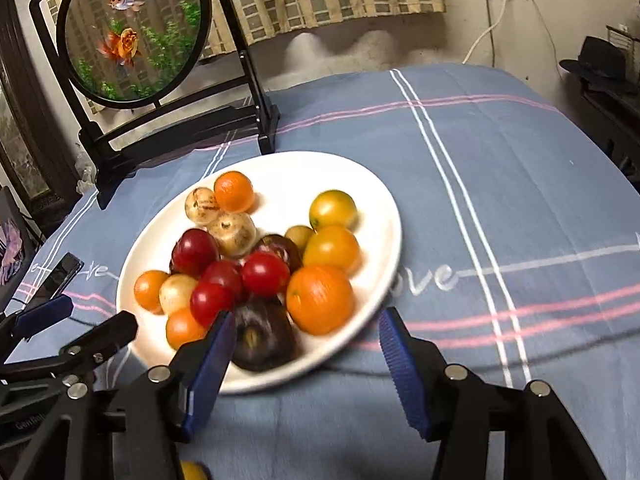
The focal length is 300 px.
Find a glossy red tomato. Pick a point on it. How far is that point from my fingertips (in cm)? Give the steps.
Where the fingertips would meet: pixel (312, 320), depth ≈ 12.9 cm
Glossy red tomato: pixel (265, 274), depth ≈ 18.7 cm
Forward = object depth - fingertip depth = 18.7 - 12.9 = 5.8 cm
Right of the fingertips ≈ -2.9 cm
Down from the fingertips ≈ -1.3 cm
Total distance = √(forward² + right² + down²) = √(5.8² + (-2.9)² + (-1.3)²) = 6.6 cm
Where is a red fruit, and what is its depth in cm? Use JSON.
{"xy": [194, 252], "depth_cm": 22.0}
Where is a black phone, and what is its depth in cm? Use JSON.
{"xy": [65, 270], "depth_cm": 34.6}
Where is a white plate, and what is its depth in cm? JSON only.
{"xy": [287, 181], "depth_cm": 31.9}
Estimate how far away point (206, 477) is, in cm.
13.8
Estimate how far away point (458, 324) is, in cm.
17.1
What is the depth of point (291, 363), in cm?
15.9
